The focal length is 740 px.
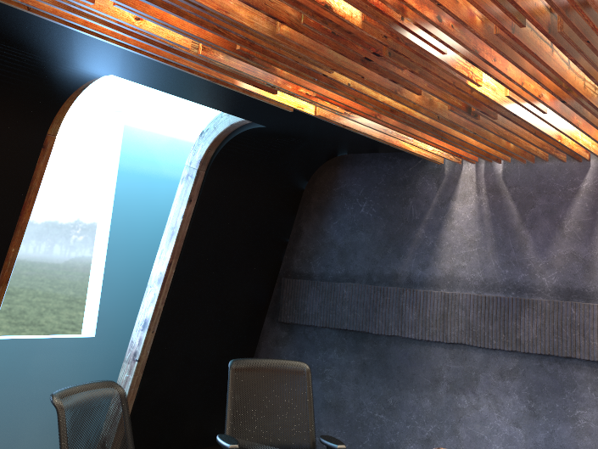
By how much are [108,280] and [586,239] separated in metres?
4.49

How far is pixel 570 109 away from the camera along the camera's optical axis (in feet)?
14.9

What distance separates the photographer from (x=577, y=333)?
6364mm

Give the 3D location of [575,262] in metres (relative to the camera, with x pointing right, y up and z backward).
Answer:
(2.35, -0.32, -6.43)

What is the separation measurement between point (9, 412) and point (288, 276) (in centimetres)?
293

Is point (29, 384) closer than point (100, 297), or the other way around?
point (29, 384)

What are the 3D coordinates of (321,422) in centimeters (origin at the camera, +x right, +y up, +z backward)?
(22, -191, -775)

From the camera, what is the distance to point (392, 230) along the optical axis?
294 inches

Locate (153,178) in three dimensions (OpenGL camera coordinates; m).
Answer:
(-1.56, 0.49, -7.98)

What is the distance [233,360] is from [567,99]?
267 cm

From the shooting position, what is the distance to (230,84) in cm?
474

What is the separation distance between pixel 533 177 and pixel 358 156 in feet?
6.12

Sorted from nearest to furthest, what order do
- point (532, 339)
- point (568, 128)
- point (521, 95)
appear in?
1. point (521, 95)
2. point (568, 128)
3. point (532, 339)

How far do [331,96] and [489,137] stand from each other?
1608 mm

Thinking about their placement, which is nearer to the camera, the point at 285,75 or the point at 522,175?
the point at 285,75

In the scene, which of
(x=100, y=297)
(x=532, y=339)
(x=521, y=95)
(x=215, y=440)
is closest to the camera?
(x=521, y=95)

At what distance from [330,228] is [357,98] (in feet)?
10.8

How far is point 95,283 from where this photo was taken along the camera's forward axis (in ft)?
24.8

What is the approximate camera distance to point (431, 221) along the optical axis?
724 cm

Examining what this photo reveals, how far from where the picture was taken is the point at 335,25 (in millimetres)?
3365

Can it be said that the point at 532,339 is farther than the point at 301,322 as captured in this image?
No

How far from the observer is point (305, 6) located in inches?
124

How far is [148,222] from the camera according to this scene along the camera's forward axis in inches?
314
